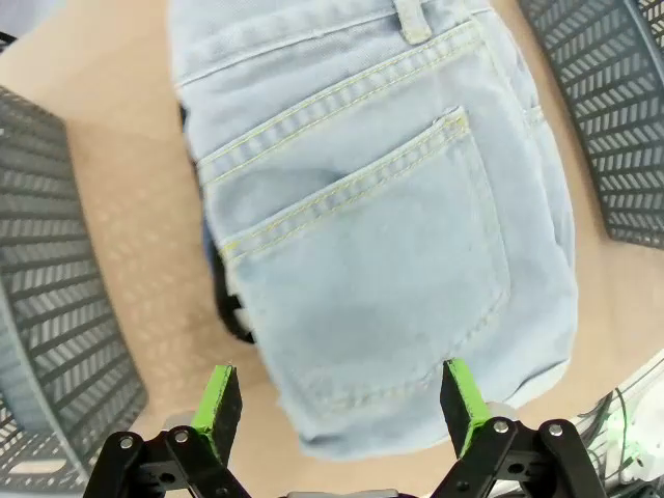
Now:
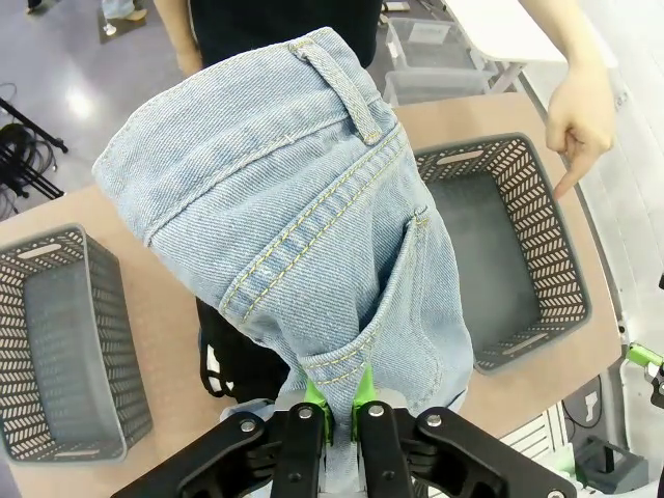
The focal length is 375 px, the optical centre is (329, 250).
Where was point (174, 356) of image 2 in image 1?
[167, 270]
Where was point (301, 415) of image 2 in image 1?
on the gripper
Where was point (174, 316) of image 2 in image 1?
[159, 197]
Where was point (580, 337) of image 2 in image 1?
out of view
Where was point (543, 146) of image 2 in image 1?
out of view
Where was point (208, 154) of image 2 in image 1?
moved
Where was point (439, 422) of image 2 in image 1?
on the gripper
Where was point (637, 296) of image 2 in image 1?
out of view
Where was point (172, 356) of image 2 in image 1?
[163, 270]
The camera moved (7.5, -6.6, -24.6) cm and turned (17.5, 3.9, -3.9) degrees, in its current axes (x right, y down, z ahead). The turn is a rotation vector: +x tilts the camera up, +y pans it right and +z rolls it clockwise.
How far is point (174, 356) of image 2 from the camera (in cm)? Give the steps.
Match in image 1: (167, 270)
Lens distortion: too large to triangulate
Estimated depth ~ 49.8 cm
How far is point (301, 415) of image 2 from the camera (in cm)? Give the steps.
Match in image 1: it moves with the camera, so can't triangulate
Estimated depth ~ 10.1 cm
